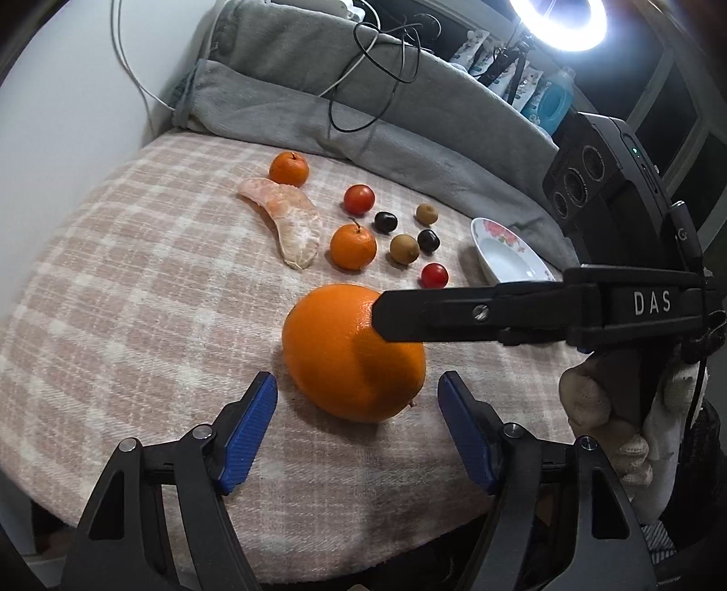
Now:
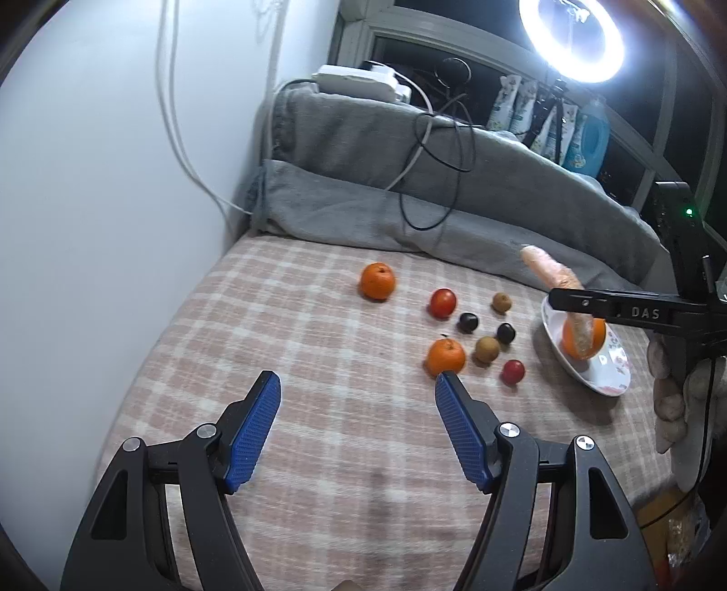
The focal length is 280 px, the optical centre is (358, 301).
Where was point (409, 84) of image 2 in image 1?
[365, 7]
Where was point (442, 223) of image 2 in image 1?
[370, 131]
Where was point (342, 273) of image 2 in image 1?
[253, 163]
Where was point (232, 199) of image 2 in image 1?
[159, 94]
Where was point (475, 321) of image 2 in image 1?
[393, 221]
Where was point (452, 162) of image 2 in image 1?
[391, 71]
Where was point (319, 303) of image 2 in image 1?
[222, 187]
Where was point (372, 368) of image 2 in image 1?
[266, 247]
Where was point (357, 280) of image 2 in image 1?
[267, 170]
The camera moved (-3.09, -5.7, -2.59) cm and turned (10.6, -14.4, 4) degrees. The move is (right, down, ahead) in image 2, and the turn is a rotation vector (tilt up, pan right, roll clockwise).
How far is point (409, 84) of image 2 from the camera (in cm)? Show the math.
Same point in image 1: (365, 7)
Lens distortion: too large to triangulate
Depth ~ 35.4 cm
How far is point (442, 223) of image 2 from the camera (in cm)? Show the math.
Same point in image 1: (370, 131)
Lens distortion: too large to triangulate
Depth ~ 37.0 cm
